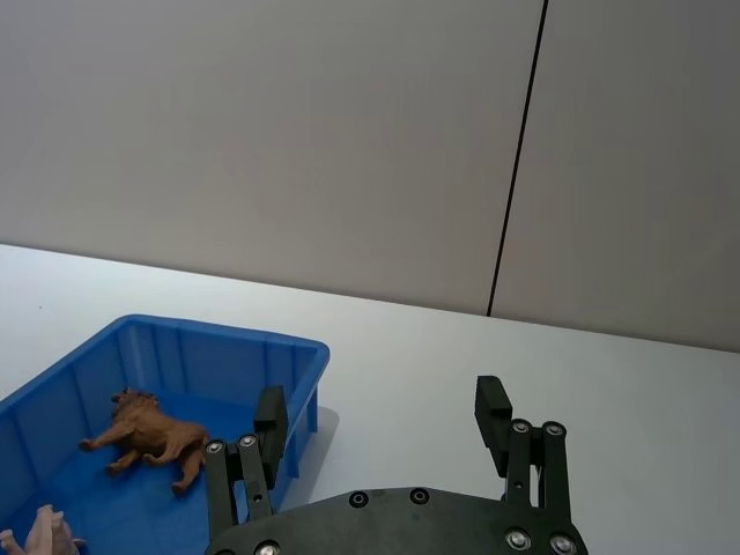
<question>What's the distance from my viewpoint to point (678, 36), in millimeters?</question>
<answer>About 400 mm.</answer>
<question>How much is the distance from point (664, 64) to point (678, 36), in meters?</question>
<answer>That's roughly 0.023 m.</answer>
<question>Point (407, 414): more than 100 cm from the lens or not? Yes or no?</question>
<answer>no</answer>
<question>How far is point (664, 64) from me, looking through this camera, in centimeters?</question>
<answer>Roughly 41.0 cm from the viewpoint.</answer>
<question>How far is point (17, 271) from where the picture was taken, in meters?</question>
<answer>It's roughly 0.581 m from the lens.</answer>
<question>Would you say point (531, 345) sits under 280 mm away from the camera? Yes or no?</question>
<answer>no</answer>
